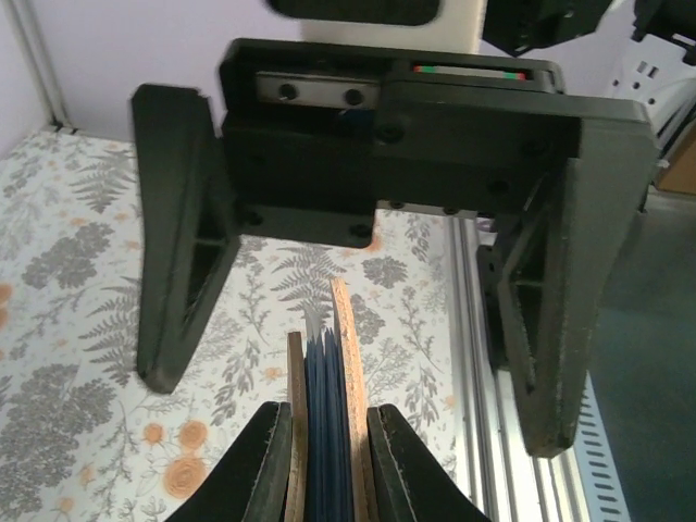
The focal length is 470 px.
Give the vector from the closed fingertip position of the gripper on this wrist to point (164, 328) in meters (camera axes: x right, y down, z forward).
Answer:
(-0.040, -0.018, 0.014)

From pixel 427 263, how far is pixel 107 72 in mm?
612

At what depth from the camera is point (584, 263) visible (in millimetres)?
111

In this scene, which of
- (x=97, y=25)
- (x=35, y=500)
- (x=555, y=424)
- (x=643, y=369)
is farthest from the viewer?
(x=97, y=25)

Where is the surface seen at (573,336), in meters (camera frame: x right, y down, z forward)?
(0.050, 0.017, 0.107)

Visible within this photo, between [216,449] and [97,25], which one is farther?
[97,25]

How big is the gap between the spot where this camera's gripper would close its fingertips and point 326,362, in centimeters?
1.4

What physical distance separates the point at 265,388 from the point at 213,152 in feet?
1.36

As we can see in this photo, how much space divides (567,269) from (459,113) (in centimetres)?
4.8

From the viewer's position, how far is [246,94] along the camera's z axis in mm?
146

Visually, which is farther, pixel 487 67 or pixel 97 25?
pixel 97 25

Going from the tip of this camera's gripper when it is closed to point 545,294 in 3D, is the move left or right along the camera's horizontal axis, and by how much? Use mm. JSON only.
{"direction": "right", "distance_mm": 52}

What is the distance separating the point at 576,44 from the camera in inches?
27.11

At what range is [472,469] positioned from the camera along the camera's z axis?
48.2cm

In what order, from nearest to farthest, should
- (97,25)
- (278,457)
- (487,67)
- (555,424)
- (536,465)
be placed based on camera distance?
(278,457) → (555,424) → (487,67) → (536,465) → (97,25)

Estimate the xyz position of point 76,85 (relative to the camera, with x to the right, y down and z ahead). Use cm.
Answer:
(-46.9, -30.4, 78.1)

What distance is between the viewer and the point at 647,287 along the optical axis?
68.4 cm

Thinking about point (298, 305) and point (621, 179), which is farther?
point (298, 305)

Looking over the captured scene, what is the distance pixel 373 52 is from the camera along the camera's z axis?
13.9 cm

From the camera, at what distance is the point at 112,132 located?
0.84 m

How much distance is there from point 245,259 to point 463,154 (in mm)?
527

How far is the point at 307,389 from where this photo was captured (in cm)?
9.8

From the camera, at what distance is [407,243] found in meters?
0.69

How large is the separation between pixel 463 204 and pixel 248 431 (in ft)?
0.37

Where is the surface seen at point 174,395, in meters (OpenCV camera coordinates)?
(-0.186, 0.143, 0.491)

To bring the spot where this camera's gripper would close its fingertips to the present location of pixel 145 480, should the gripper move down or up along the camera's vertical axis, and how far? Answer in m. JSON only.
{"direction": "down", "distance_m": 0.173}
